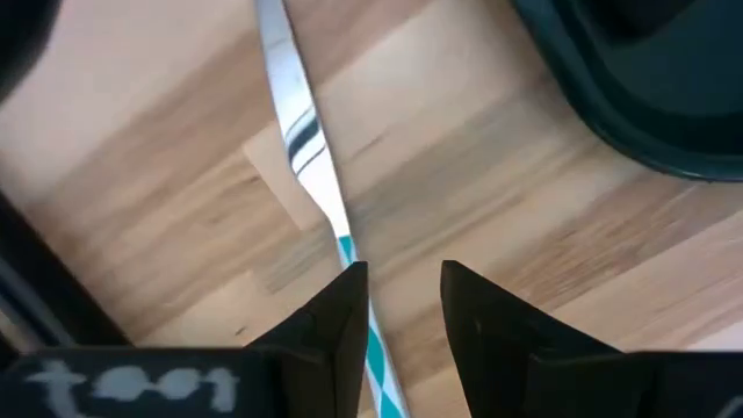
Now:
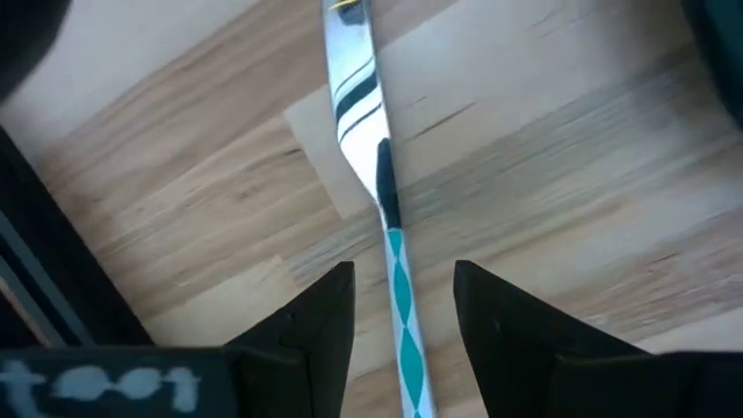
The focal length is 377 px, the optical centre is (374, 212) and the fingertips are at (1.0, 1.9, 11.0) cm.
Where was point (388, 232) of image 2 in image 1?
[340, 239]
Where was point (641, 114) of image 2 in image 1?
[531, 120]
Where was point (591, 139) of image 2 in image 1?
[496, 143]
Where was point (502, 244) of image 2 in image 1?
[435, 239]
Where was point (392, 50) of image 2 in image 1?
[325, 90]
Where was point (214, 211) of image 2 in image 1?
[190, 237]
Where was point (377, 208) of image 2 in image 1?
[328, 219]
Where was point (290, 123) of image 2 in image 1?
[248, 156]
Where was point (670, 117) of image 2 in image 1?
[551, 122]
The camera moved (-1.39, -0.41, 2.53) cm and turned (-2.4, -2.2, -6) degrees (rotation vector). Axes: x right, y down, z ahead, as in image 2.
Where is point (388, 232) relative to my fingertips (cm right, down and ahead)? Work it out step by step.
Same point in image 1: (340, 239)
Lens distortion: small
Corrected for the turn = (340, 239) rotated by (2.4, 2.2, 6) degrees = (353, 220)
Parallax in x = 353 - 388 = -35 px
Pixels from centre = 353 - 374 = -21 px
Depth = (focal length · move right - pixels from centre · move ahead) / parallax = (377 · (-1.39) - (-21) · 2.53) / (-35) = (-524.03 - (-53.13)) / (-35) = -470.9 / (-35) = 13.5 cm
Right of the camera = (x - centre x) · depth / focal length = (388 - 374) · 13.5 / 377 = 0.5 cm
Down from the camera = (y - centre y) · depth / focal length = (232 - 212) · 13.5 / 377 = 0.7 cm
Offset = (right, down, depth) - fingertips = (0.5, 0.7, 13.5) - (1.0, 1.9, 11.0) = (-0.5, -1.2, 2.5) cm
Would the fingertips close on that exact spot? no
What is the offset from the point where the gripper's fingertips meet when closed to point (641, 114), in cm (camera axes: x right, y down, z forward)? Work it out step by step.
Same point in image 1: (531, 120)
Lens distortion: small
Corrected for the turn = (531, 120) rotated by (2.4, 2.2, 6) degrees = (560, 120)
Parallax in x = 560 - 641 = -81 px
Pixels from centre = 560 - 374 = 186 px
Depth = (focal length · move right - pixels from centre · move ahead) / parallax = (377 · (-1.39) - 186 · 2.53) / (-81) = (-524.03 - 470.58) / (-81) = -994.61 / (-81) = 12.3 cm
Right of the camera = (x - centre x) · depth / focal length = (641 - 374) · 12.3 / 377 = 8.7 cm
Down from the camera = (y - centre y) · depth / focal length = (114 - 212) · 12.3 / 377 = -3.2 cm
Offset = (right, down, depth) - fingertips = (8.7, -3.2, 12.3) - (1.0, 1.9, 11.0) = (7.7, -5.1, 1.3) cm
Would the fingertips close on that exact spot? no
